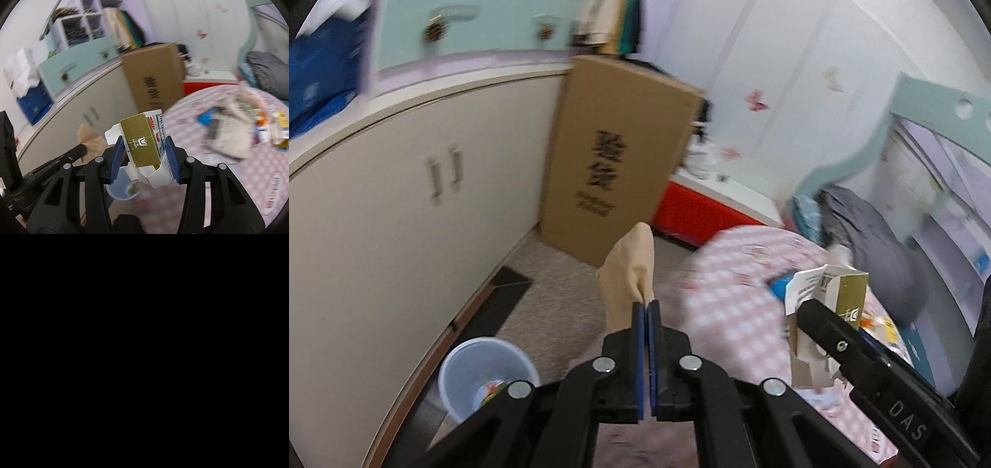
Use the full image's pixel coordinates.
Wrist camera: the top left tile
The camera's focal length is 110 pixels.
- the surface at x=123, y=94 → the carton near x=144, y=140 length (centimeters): 92.3
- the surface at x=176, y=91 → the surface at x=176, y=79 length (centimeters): 11.3
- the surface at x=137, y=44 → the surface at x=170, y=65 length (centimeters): 47.5
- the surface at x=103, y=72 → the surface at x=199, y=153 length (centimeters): 84.0
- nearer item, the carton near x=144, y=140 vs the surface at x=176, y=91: carton near x=144, y=140
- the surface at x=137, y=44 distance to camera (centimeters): 96.4
